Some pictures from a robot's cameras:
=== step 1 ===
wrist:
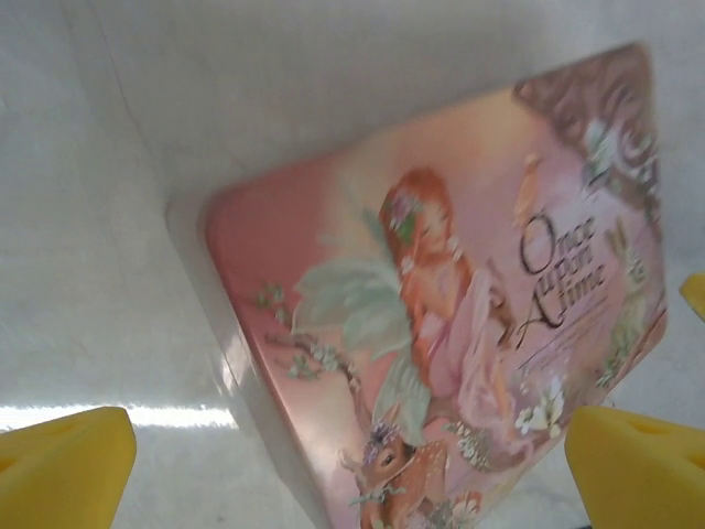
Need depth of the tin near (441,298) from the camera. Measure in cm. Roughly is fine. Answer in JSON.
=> {"value_cm": 17}
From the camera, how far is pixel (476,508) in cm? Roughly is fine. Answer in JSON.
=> {"value_cm": 19}
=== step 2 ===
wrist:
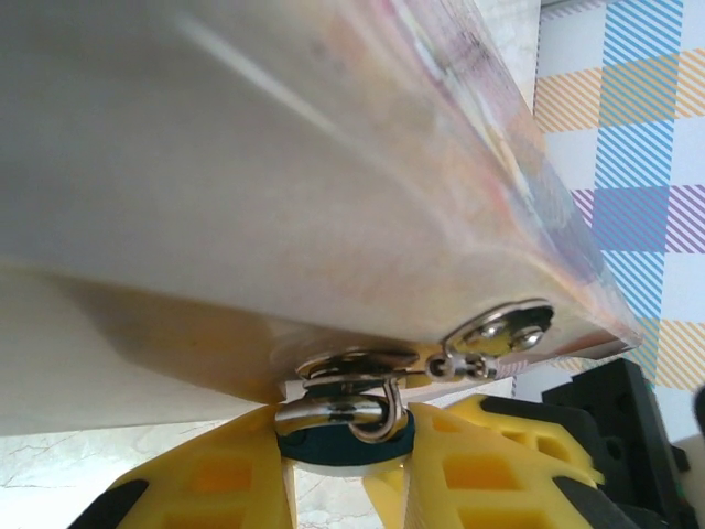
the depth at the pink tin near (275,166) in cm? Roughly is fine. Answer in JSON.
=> {"value_cm": 4}
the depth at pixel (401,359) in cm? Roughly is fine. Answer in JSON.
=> {"value_cm": 8}
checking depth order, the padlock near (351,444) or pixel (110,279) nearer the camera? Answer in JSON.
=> {"value": "pixel (110,279)"}
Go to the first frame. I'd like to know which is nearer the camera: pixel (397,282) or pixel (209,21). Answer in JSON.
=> {"value": "pixel (397,282)"}
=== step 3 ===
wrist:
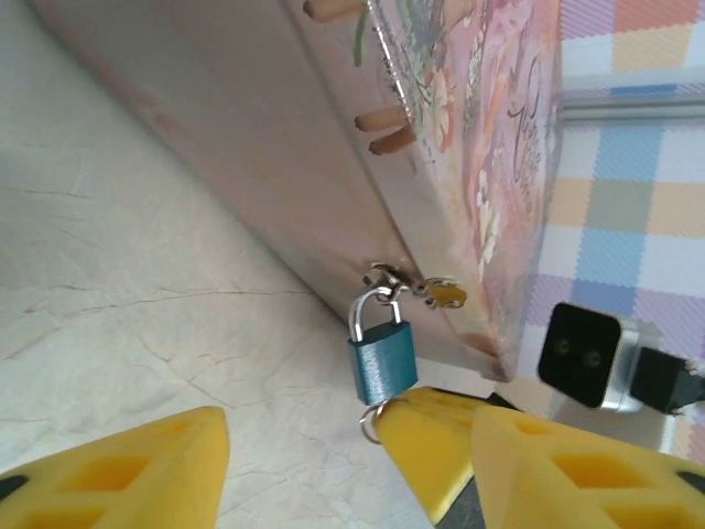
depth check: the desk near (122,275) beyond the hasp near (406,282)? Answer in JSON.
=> {"value": false}
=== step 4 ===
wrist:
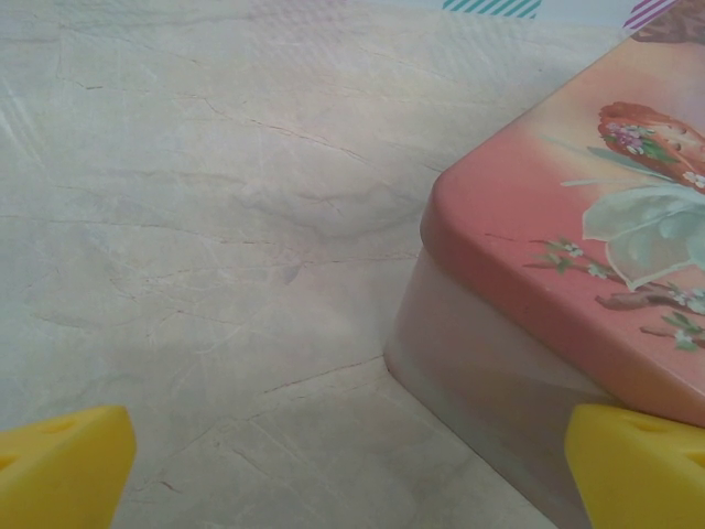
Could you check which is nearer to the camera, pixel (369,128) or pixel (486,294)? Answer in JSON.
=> {"value": "pixel (486,294)"}
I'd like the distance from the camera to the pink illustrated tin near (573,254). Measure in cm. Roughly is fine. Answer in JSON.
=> {"value_cm": 9}
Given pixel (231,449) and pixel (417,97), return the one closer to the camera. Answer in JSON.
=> {"value": "pixel (231,449)"}
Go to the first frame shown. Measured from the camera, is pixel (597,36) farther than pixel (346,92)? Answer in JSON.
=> {"value": true}
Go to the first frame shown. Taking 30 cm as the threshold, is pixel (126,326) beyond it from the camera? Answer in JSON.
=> {"value": false}
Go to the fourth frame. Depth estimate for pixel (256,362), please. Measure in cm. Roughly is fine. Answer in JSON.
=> {"value_cm": 16}
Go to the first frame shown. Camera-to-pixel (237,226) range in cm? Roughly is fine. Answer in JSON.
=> {"value_cm": 12}
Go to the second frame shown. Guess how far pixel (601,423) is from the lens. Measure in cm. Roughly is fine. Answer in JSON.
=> {"value_cm": 16}
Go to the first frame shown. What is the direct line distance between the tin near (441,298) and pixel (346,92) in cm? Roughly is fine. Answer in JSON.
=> {"value_cm": 13}
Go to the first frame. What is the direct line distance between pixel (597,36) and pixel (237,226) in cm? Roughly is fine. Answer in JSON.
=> {"value_cm": 35}
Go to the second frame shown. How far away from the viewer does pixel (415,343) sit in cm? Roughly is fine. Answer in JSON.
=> {"value_cm": 7}
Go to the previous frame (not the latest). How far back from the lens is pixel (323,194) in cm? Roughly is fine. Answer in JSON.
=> {"value_cm": 13}
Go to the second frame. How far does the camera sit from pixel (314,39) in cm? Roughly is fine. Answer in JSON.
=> {"value_cm": 3}
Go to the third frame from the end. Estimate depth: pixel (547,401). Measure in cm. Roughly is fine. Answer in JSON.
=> {"value_cm": 18}
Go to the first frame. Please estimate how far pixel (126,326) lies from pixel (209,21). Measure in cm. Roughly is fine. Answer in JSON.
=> {"value_cm": 14}
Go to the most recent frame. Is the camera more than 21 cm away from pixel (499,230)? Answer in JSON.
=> {"value": false}
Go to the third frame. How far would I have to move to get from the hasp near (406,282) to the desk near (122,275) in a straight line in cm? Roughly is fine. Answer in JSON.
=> {"value_cm": 9}
